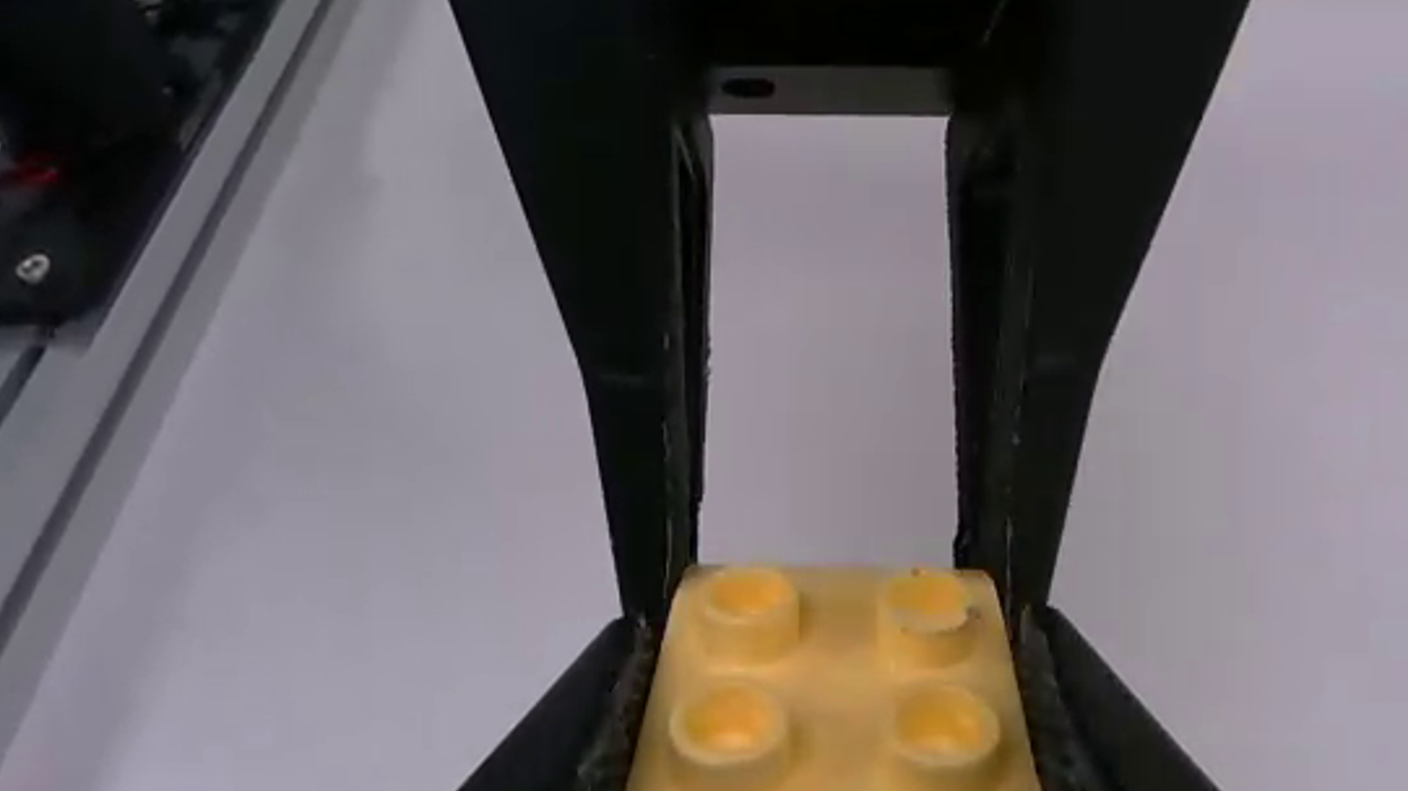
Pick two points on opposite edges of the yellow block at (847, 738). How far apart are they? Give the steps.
Actual span ≈ 3.0 cm
Edges: (641, 738), (1026, 738)
Apparent span = 1026 - 641 = 385 px
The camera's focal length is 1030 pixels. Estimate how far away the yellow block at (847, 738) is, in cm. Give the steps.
Distance = focal length · actual span / apparent span = 1030 · 3.0 / 385 = 8.0 cm
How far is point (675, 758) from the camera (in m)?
0.075
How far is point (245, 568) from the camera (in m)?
0.310
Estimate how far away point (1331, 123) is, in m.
0.393
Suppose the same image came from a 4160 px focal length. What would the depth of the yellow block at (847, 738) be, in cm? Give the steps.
Distance = focal length · actual span / apparent span = 4160 · 3.0 / 385 = 32.4 cm
